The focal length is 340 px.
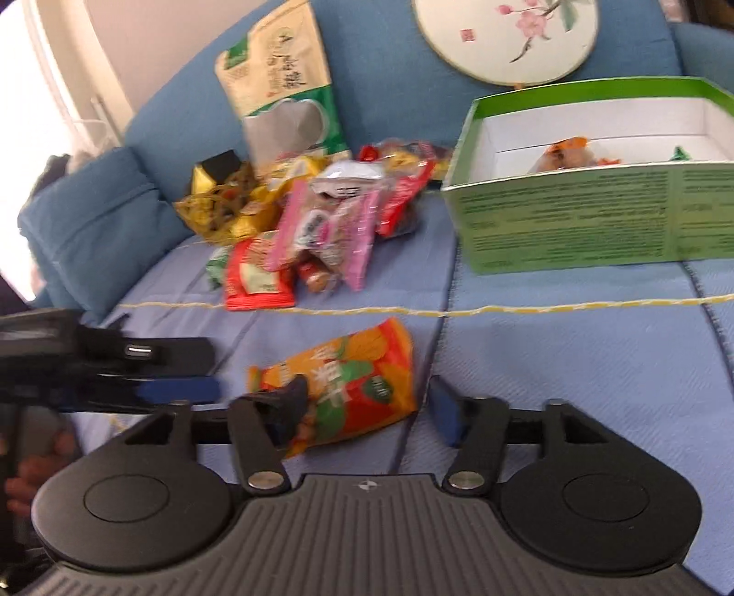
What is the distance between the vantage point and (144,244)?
536 mm

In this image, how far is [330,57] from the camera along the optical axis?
0.363 metres

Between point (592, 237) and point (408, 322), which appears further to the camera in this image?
point (408, 322)

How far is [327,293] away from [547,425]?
0.210 m

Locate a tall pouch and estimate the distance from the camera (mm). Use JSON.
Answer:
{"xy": [280, 82], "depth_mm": 355}

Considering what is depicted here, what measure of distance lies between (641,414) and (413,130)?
0.385m

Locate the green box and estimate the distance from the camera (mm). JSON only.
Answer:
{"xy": [573, 220], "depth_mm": 160}

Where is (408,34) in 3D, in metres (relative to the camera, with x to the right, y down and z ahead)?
(0.045, -0.317, 0.313)

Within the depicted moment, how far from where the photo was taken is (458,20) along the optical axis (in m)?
0.267

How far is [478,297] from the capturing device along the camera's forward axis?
199mm

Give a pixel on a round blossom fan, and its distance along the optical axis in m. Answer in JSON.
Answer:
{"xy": [504, 36], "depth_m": 0.258}

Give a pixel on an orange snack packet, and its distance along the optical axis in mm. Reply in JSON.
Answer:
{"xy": [353, 380], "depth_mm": 151}

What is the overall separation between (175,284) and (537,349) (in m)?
0.445

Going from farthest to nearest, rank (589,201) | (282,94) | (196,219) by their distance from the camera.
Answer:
(196,219)
(282,94)
(589,201)

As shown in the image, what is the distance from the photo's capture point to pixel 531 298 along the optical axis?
7.10 inches

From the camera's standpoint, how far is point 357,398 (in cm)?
14.6

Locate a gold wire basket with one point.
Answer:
[215,206]

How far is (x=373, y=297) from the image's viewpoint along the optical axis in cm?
23.9

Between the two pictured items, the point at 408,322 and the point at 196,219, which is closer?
the point at 408,322

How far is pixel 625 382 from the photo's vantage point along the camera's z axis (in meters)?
0.118

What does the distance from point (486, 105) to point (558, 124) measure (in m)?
0.080

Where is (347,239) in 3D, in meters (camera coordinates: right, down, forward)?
(-0.017, -0.046, 0.253)
